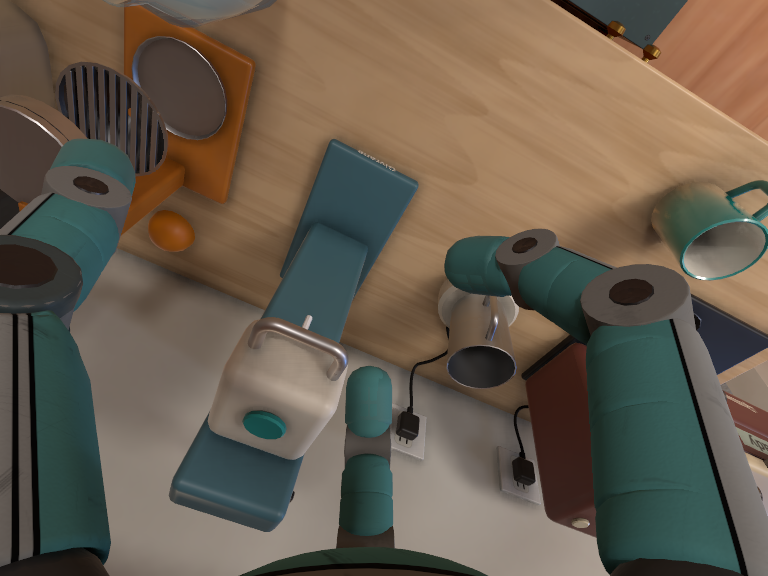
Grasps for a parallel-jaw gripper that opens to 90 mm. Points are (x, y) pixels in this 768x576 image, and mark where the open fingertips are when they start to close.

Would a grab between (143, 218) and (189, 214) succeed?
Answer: No

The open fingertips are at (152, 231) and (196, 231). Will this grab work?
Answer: Yes

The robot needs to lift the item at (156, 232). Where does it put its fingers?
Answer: [[152, 208], [187, 252]]

